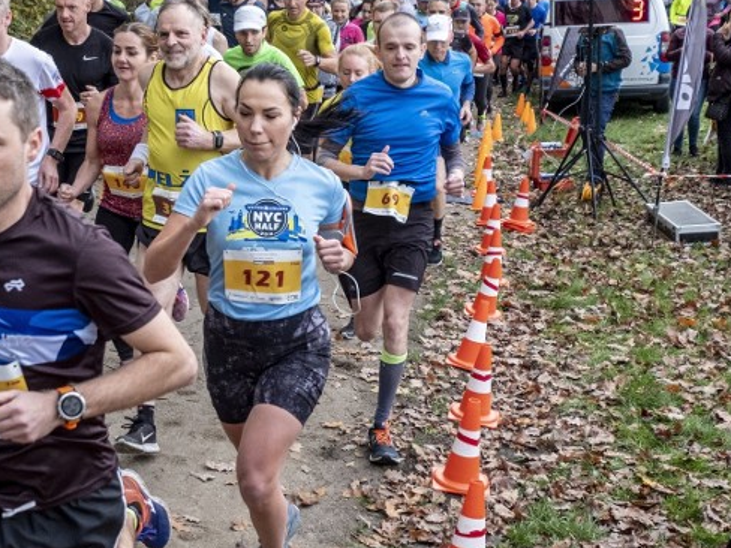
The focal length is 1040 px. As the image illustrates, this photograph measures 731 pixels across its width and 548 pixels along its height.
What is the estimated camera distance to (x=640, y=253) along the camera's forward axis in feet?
34.3

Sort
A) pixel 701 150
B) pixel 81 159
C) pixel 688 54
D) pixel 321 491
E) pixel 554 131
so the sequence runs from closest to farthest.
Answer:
pixel 321 491 < pixel 81 159 < pixel 688 54 < pixel 701 150 < pixel 554 131

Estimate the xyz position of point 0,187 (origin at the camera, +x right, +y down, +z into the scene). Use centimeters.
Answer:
(-99, -24, 275)

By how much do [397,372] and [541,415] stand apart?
1.30 metres

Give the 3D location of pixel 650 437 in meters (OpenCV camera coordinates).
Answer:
(1.72, 0.99, 6.51)

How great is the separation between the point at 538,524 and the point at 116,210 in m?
3.05

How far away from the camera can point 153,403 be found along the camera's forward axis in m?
6.18

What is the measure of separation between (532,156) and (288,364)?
9782mm

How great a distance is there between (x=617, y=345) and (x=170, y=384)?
572cm

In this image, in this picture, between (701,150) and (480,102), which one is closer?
(701,150)

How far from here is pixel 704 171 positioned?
13.9 meters

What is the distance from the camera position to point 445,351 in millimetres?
8059

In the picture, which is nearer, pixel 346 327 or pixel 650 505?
pixel 650 505

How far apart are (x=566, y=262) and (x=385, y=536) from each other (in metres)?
5.63

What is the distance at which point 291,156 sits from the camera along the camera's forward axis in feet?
14.3

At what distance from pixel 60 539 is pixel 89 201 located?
780 cm

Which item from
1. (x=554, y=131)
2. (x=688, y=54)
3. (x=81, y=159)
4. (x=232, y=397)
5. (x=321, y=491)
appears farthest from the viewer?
(x=554, y=131)

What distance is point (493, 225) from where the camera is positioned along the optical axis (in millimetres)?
9118

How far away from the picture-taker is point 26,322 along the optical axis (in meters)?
2.82

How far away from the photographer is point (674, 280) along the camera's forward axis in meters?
9.58

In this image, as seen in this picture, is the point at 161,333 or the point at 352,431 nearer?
the point at 161,333

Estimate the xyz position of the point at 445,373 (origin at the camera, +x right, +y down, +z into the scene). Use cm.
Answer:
(57, 71, 756)

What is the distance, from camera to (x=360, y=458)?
611cm
